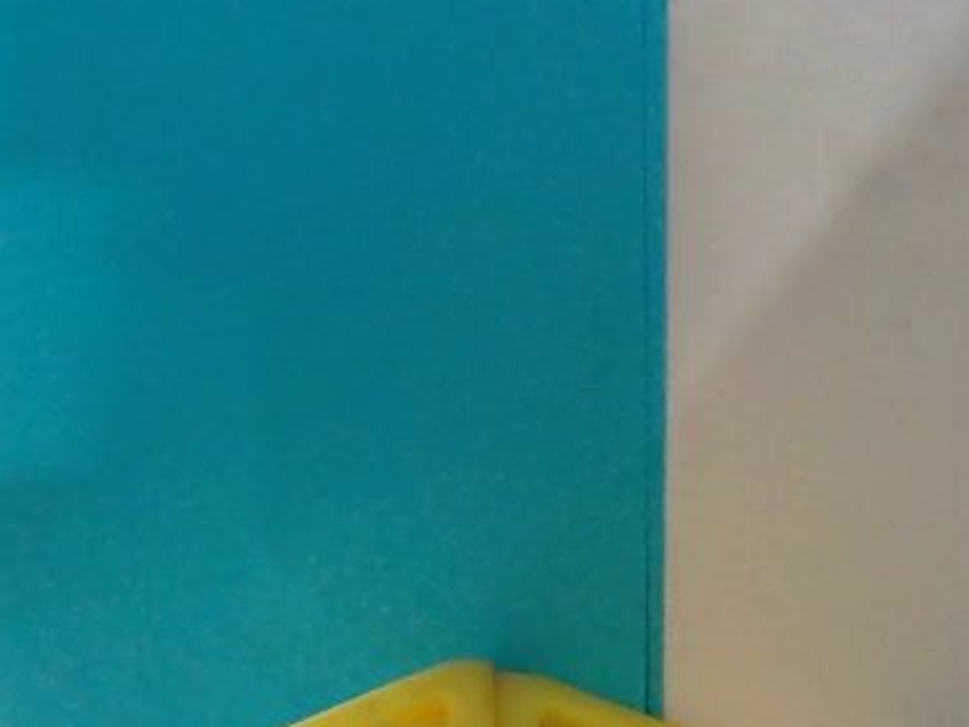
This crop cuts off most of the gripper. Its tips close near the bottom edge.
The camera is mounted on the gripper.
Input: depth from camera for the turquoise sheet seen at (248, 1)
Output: 9.0 cm.
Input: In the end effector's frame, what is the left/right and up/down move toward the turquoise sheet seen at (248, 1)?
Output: Left 2.2 cm and up 6.0 cm.
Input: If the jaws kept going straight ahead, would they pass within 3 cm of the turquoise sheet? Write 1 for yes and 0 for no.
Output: 0
